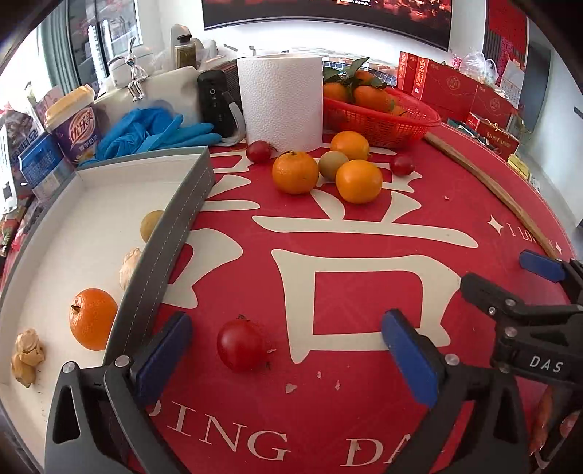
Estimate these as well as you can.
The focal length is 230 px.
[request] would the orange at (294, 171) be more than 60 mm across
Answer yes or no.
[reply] No.
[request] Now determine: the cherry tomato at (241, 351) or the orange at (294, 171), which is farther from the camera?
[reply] The orange.
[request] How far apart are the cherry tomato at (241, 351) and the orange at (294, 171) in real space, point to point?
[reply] 107 mm.
